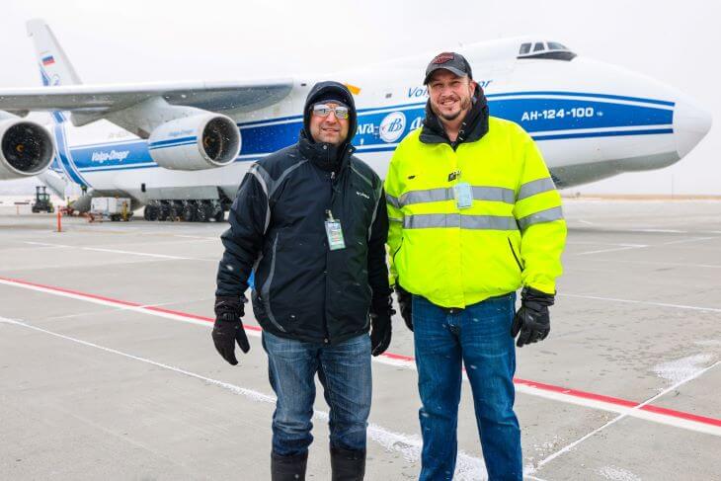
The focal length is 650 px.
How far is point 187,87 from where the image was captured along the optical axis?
1750 centimetres

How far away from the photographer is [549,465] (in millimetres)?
2904

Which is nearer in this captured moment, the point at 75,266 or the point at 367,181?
the point at 367,181

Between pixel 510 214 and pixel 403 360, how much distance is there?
2212 millimetres

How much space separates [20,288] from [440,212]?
6.88 metres

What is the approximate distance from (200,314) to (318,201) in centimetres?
400

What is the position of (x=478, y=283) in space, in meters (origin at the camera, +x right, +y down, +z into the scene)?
(0.48, 0.18, 2.62)

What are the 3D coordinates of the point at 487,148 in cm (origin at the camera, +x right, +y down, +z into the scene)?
(52, -38, 268)

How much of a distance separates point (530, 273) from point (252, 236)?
3.69 feet

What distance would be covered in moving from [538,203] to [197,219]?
19.7m

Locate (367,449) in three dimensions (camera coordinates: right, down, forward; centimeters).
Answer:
(4, 100, 312)

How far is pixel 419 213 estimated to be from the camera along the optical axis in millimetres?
2752

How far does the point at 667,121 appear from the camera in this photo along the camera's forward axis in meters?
12.7

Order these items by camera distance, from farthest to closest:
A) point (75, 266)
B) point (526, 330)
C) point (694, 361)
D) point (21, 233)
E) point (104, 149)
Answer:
point (104, 149), point (21, 233), point (75, 266), point (694, 361), point (526, 330)

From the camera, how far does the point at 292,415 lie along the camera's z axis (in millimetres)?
2598

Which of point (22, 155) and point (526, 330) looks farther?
point (22, 155)

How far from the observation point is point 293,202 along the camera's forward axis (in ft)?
8.52

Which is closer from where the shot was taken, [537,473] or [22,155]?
[537,473]

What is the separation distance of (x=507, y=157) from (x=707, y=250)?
436 inches

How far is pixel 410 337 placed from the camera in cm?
540

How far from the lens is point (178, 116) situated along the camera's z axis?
18.3m

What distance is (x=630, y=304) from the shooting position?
668 centimetres

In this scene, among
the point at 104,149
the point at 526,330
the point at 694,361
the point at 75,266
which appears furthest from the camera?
the point at 104,149
